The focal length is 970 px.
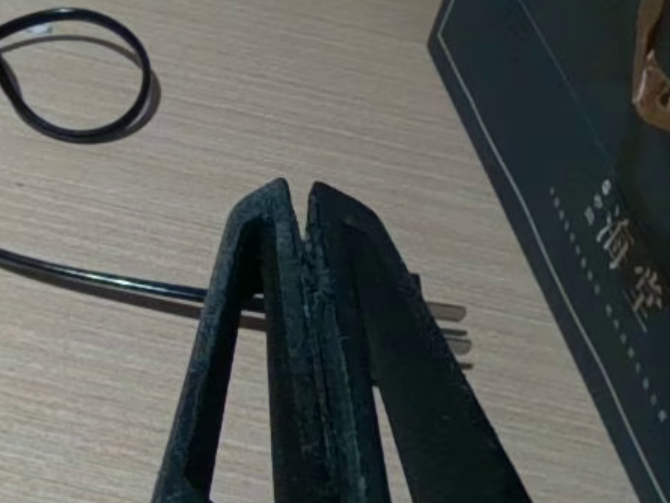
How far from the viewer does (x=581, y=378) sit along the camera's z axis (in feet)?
1.014

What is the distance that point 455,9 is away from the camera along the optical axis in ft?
1.252

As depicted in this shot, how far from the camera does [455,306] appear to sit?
0.316 meters

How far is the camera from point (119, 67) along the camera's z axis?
35.9cm

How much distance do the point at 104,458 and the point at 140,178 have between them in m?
0.108

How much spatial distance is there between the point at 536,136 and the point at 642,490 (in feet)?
0.384

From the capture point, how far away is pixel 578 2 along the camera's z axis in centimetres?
30.2

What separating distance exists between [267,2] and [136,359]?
0.640ft

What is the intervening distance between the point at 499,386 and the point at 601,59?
10.0 centimetres

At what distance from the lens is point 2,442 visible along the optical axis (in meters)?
0.244

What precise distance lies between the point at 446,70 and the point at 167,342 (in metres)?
0.171

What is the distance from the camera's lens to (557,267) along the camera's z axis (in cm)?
32.3

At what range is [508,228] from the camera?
0.347 m

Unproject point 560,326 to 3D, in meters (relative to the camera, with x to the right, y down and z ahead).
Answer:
(0.071, 0.024, 0.322)

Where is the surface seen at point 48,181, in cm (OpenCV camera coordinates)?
(-9.4, -2.3, 31.2)

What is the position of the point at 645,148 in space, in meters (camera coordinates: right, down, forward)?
(0.083, -0.028, 0.275)

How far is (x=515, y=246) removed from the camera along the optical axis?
342 mm
